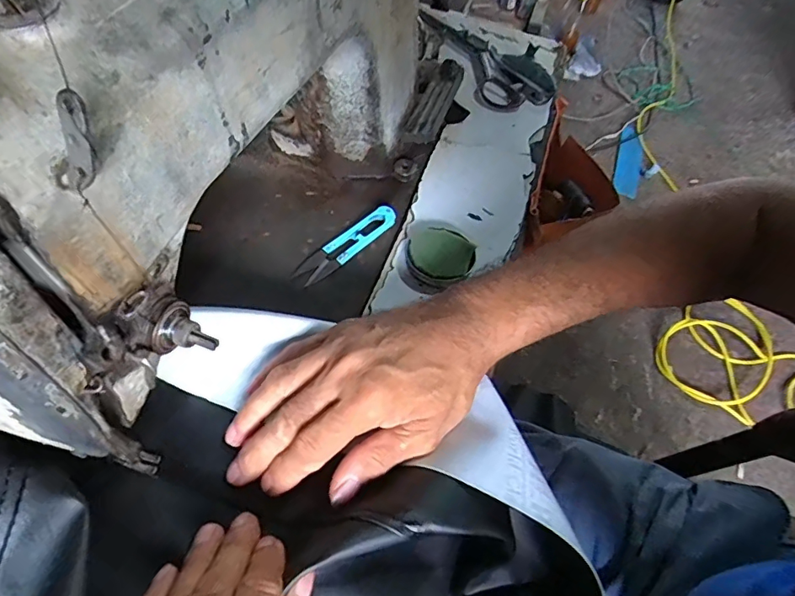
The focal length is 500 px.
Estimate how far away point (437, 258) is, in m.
0.39
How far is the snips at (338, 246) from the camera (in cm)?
40.9
